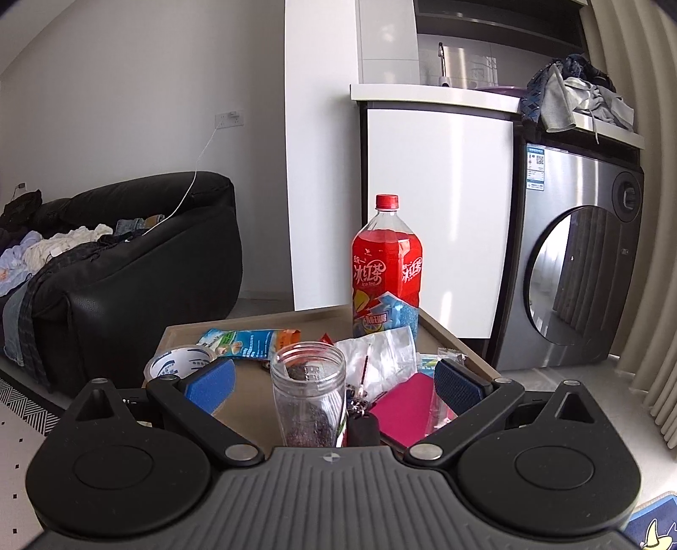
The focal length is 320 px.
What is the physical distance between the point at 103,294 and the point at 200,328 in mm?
394

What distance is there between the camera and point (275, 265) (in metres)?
1.682

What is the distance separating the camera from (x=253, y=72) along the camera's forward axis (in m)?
1.314

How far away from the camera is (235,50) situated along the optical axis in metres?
1.265

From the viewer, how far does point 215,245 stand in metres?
1.225

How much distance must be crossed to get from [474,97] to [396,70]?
1.563ft

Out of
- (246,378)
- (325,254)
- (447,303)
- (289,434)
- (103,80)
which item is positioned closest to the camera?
(289,434)

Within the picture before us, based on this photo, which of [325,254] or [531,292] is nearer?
[531,292]

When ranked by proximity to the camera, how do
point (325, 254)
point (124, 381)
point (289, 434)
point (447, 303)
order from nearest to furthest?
point (289, 434) < point (124, 381) < point (447, 303) < point (325, 254)

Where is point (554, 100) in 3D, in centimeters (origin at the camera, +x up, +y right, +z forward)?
(55.7, 67.0, 66.1)

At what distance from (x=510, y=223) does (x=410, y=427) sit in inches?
32.73

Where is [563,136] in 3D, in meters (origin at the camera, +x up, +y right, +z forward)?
(0.459, 0.716, 0.712)

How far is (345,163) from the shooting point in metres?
1.001

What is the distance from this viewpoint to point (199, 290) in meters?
1.089

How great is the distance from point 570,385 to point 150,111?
2051 millimetres

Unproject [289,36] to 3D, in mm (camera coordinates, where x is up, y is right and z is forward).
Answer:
(862, -156, 848)

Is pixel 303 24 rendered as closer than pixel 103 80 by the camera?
Yes

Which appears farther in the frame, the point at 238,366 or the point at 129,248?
the point at 129,248

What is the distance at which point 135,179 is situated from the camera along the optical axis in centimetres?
142.5

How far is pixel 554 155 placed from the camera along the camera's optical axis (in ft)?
2.390

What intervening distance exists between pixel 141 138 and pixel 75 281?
1.331 m

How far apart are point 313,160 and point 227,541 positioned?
107.8cm

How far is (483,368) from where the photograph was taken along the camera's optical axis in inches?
14.24
